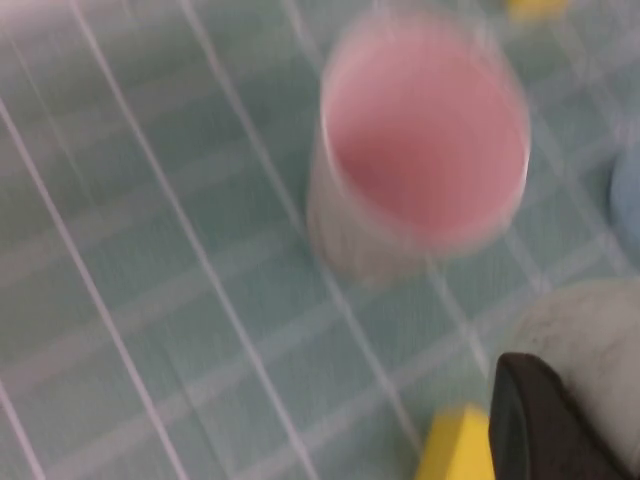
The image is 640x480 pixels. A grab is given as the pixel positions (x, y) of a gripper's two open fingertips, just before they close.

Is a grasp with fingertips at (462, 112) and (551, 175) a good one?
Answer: No

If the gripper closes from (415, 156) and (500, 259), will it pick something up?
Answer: Yes

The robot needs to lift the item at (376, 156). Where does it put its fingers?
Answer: [[291, 153], [483, 248]]

